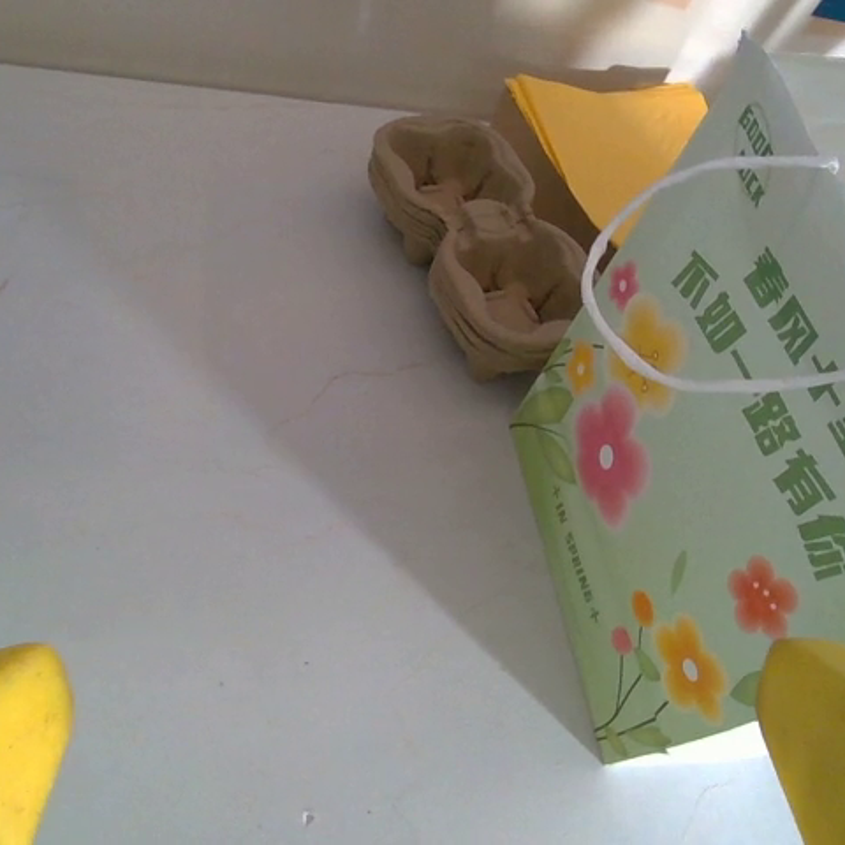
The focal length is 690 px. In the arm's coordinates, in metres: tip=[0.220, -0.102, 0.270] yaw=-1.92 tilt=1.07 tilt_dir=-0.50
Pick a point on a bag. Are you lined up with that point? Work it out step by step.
Bag: at (713, 527)
Going straight down, the gripper lands at: (259, 827)
Gap right in the image ≈ 0.157 m
Gap up in the image ≈ 0.095 m
Image right, in the arm's axes = (cos(yaw), sin(yaw)) = (cos(-1.92), sin(-1.92)) = (-0.342, -0.940)
Image up, in the arm's axes = (-sin(yaw), cos(yaw)) = (0.940, -0.342)
Move = gap right · image right + gap up · image up = 0.157 · (-0.342, -0.940) + 0.095 · (0.940, -0.342) = (0.036, -0.180) m
Target = tip + move = (0.220, -0.102) + (0.036, -0.180) = (0.256, -0.282) m
Length of the move = √(0.036² + (-0.180)²) = 0.184 m
Lined up (within 0.02 m)? 0.184 ≥ 0.02, so no
